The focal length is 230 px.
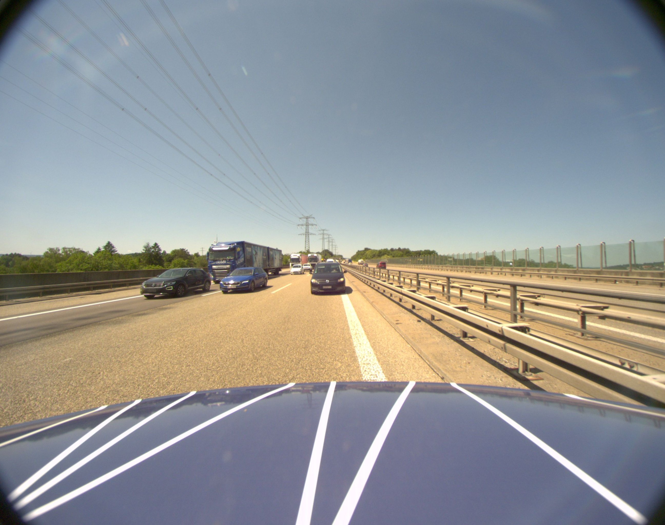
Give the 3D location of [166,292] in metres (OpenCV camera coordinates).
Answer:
(-8.28, 1.35, 11.55)

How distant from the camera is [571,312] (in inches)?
186

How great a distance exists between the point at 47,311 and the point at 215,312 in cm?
801

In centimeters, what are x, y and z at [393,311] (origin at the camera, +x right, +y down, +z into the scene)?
(191, 149, 747)

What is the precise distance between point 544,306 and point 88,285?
22.5 m

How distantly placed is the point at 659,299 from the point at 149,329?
2173 cm

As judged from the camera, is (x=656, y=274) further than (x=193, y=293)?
Yes

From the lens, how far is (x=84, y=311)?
9.54 meters

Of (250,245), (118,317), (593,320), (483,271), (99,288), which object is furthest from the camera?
(483,271)

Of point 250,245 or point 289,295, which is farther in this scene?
point 250,245

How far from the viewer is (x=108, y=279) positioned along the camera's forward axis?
1740 cm

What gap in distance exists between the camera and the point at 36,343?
18.1ft

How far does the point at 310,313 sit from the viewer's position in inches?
309

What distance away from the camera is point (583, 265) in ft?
73.5

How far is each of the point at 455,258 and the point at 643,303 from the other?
37.7 m

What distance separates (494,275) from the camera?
32.4m

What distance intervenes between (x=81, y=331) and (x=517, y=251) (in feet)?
129

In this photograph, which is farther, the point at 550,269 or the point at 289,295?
the point at 550,269

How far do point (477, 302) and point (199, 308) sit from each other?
37.2 feet

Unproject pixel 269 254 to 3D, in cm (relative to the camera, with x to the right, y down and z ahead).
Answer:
(-857, -142, 3127)

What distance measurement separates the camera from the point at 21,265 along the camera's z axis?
68.0m

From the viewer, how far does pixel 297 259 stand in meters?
57.6

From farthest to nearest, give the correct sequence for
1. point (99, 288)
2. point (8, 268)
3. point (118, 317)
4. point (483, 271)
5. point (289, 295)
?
point (8, 268)
point (483, 271)
point (99, 288)
point (289, 295)
point (118, 317)
